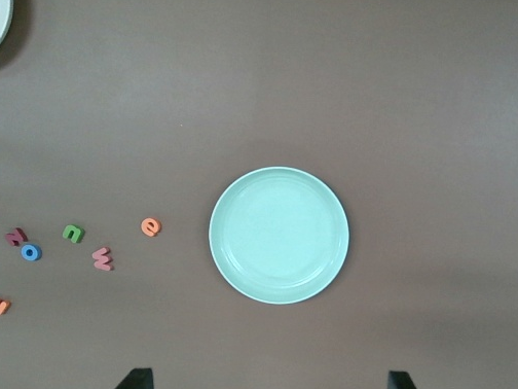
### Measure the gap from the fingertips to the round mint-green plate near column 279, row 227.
42.5 cm

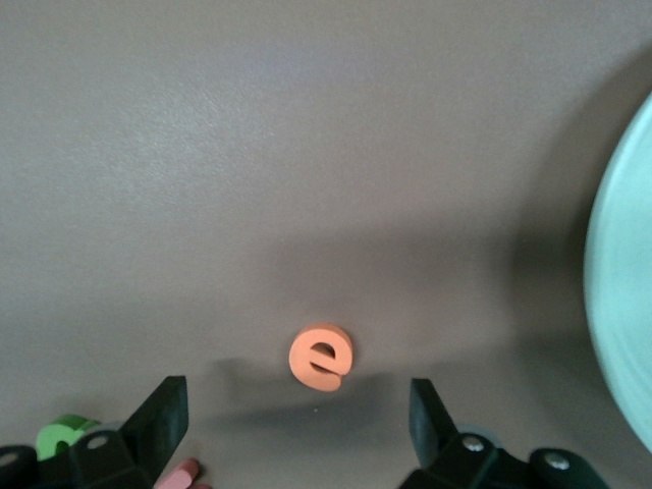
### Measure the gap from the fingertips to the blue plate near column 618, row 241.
13.1 cm

